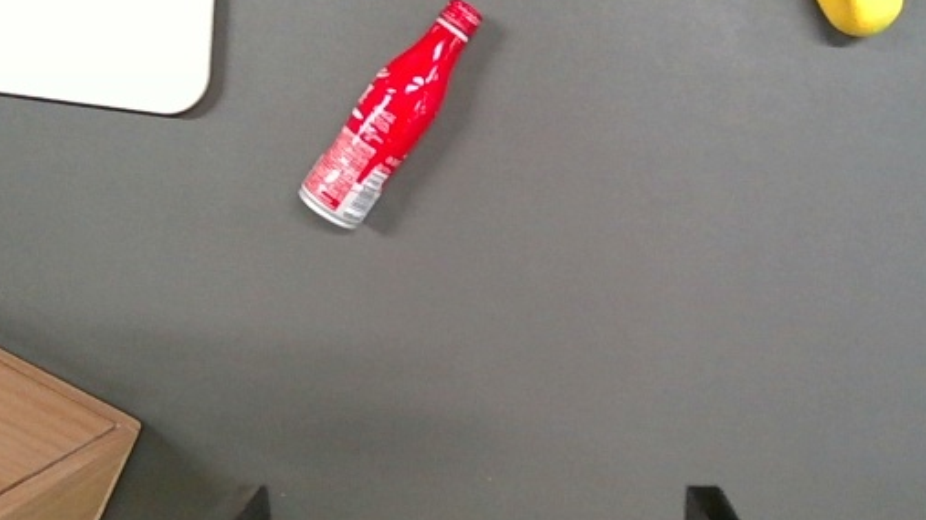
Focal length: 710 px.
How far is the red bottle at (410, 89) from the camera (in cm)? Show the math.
True size ≈ 18.6 cm
Edges: (321, 214), (470, 6)
Apparent size = √((470 − 321)² + (214 − 6)²) = 256 px
Depth = focal length × true size ÷ apparent size = 710 × 18.6 ÷ 256 = 51.6 cm
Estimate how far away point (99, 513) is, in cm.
58.7
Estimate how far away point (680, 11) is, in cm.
53.8
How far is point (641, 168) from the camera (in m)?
0.56
